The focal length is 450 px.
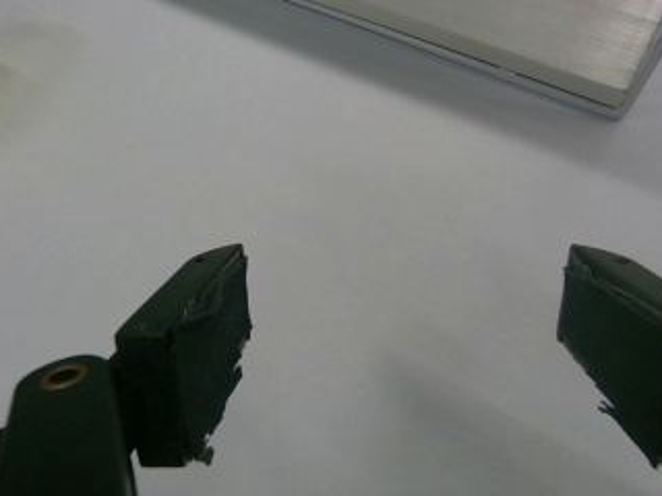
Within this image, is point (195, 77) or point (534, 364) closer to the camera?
point (534, 364)

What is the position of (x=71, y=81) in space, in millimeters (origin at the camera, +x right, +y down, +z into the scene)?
(-136, -88, 247)

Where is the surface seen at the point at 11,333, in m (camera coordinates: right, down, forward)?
(-0.113, 0.030, 0.168)

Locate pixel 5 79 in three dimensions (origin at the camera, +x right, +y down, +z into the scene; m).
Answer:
(-0.171, -0.089, 0.249)

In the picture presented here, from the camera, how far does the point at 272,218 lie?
0.192m

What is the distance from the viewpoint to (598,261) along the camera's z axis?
0.086 meters

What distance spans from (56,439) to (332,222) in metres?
0.142

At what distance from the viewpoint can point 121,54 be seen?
0.851ft

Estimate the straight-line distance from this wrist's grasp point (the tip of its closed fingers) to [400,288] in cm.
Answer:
6.1

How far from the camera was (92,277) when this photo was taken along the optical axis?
0.179 m

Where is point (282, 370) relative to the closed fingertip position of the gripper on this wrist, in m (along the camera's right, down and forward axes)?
(-0.034, 0.036, 0.044)

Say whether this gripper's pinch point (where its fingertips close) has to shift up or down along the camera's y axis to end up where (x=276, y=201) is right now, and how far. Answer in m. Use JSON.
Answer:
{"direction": "up", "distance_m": 0.027}

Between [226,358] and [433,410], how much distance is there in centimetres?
8.6

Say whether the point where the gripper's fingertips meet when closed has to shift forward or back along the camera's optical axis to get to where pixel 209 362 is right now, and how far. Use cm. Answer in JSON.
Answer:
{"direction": "back", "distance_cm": 3.2}

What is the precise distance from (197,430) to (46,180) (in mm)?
179

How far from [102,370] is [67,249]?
0.141 meters

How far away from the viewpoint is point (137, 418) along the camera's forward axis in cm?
7.0

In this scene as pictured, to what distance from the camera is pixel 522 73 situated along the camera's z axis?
0.224 m

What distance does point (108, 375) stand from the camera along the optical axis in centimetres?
6.7

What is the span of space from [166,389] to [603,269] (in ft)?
0.261

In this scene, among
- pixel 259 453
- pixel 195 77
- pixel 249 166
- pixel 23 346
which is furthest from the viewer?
pixel 195 77

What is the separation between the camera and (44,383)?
6.6cm

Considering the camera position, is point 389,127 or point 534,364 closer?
point 534,364

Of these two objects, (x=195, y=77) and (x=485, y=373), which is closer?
(x=485, y=373)

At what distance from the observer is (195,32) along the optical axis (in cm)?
26.9

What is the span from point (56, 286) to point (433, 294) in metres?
0.143

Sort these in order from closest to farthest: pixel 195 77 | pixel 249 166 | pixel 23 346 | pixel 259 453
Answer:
pixel 259 453, pixel 23 346, pixel 249 166, pixel 195 77
